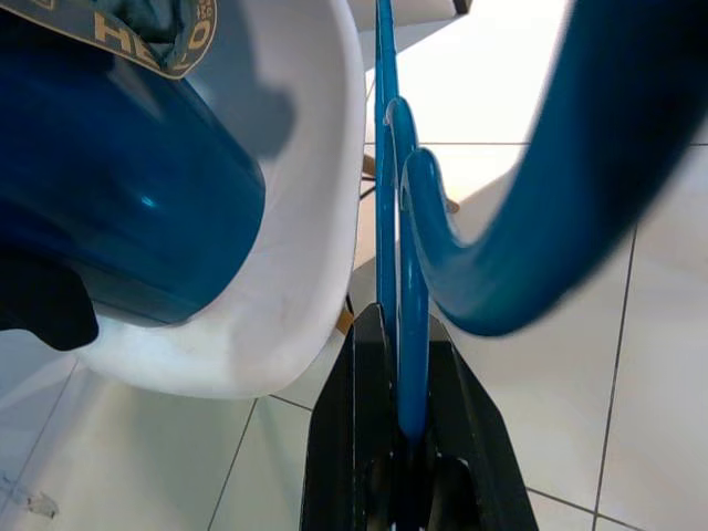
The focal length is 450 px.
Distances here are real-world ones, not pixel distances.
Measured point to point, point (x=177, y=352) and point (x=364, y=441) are 43 centimeters apart.
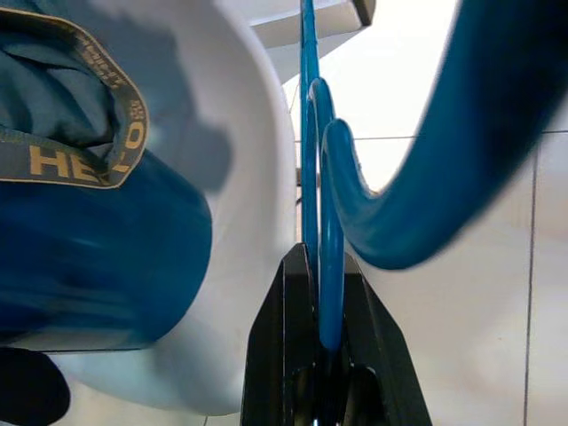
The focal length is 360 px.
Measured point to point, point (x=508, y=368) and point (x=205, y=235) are 51 centimeters apart.
